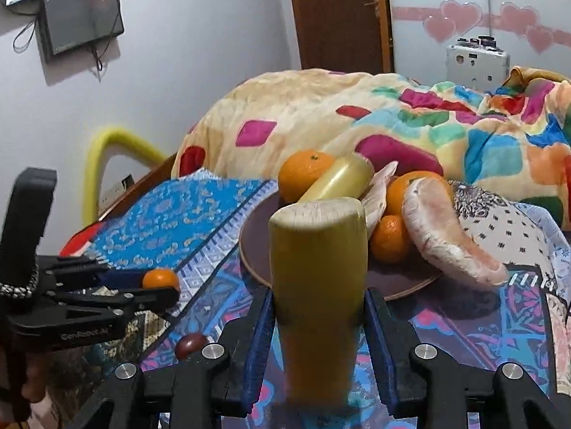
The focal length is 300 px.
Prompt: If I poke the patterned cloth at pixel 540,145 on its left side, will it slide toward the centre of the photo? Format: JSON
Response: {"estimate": "no"}

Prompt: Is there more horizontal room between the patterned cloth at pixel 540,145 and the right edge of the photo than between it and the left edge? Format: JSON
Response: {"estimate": "no"}

